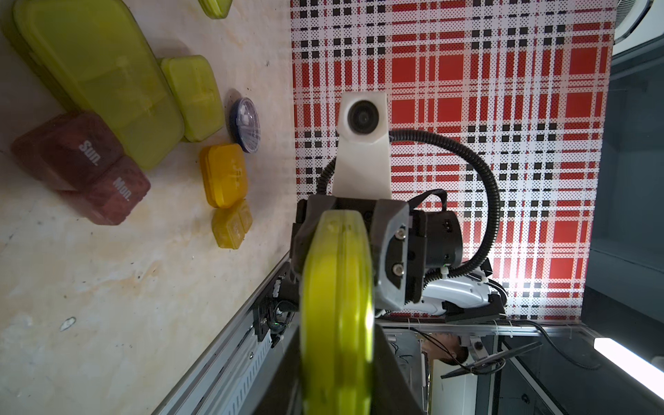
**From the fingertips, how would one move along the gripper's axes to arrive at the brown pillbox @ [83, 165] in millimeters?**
141 mm left / 48 mm up / 64 mm forward

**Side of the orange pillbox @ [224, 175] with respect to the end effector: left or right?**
Left

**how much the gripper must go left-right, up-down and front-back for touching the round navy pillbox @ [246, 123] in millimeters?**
131 mm left / 33 mm up / 294 mm forward

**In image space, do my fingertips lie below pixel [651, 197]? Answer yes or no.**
Yes

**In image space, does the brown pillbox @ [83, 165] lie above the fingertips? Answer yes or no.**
Yes

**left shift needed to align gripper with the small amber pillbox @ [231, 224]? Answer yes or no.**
Yes

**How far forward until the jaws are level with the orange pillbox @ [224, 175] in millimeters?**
200 mm

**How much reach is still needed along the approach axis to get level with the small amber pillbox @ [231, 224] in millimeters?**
187 mm

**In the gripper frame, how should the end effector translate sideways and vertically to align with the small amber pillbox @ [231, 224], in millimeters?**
129 mm left / 63 mm down

